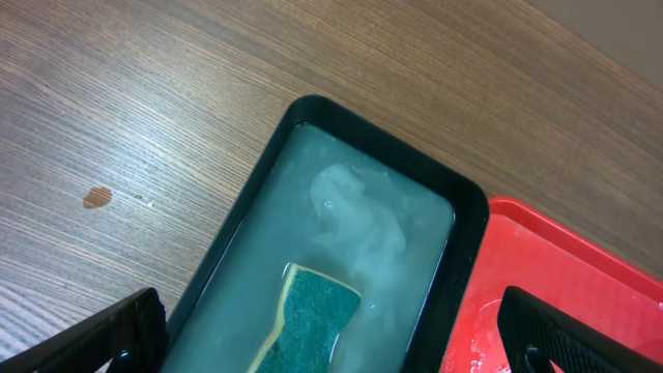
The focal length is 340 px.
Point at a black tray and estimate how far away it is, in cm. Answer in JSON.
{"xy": [314, 110], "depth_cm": 27.5}
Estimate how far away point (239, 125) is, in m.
0.288
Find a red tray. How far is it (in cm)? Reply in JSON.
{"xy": [535, 257], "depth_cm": 32.5}
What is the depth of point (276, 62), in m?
0.309
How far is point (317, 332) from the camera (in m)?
0.239
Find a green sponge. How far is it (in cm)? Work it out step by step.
Pixel: (318, 302)
Opposite edges: (275, 319), (335, 341)
Size in the image = sqrt((335 - 275)^2 + (341 - 319)^2) = 64 px
Physical size: about 4.6 cm
Distance from the camera = focal length * physical size / size in the image = 340 * 4.6 / 64 = 24.4 cm
